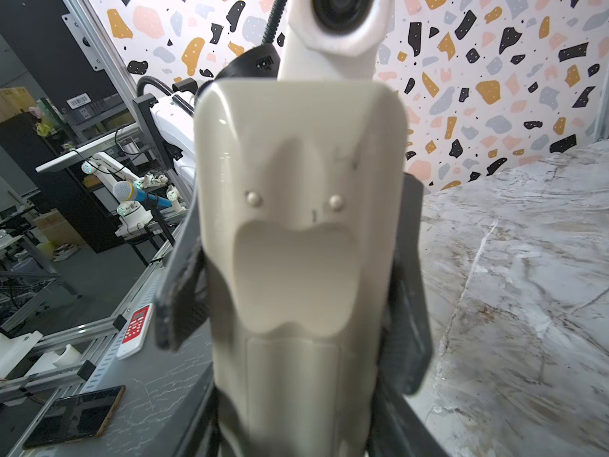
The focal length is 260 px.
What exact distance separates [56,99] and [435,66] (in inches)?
37.56

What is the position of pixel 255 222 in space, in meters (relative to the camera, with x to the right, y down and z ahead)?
(-0.011, -0.001, 0.060)

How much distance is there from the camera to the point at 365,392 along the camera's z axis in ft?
0.24

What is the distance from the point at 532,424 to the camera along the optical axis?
270 mm

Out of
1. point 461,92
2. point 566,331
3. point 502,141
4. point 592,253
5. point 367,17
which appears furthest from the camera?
point 502,141

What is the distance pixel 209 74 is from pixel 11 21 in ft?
1.58

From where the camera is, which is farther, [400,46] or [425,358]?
[400,46]

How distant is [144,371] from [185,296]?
565mm

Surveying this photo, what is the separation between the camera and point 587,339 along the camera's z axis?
0.31 metres

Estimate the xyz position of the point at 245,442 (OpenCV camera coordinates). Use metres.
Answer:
(-0.017, 0.058, 0.074)

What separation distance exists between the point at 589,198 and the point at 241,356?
66.2 centimetres

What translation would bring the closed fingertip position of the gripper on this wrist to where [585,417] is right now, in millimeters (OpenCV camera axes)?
(277, 122, 168)

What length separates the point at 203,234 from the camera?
66mm

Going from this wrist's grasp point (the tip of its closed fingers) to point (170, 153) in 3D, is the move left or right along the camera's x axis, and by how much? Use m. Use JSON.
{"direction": "left", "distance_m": 0.212}

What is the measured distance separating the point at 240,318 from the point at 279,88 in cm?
5.2

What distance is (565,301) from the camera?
351mm

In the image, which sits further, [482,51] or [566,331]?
[482,51]

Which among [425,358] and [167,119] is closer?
[425,358]

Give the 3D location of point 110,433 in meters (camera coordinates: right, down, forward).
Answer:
(-0.316, 0.313, 0.408)

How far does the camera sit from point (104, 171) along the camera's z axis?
867 mm

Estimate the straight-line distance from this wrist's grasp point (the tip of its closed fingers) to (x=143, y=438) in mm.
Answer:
455

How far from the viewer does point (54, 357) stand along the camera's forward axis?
0.62 m

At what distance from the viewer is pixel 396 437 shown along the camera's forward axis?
6.7 centimetres

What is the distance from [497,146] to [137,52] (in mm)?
881

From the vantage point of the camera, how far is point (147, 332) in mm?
574

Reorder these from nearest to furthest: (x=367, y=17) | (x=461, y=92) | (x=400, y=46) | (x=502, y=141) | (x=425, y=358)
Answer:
(x=425, y=358), (x=367, y=17), (x=400, y=46), (x=461, y=92), (x=502, y=141)

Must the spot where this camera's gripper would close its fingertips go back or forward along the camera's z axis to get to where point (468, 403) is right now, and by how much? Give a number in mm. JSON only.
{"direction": "forward", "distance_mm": 204}
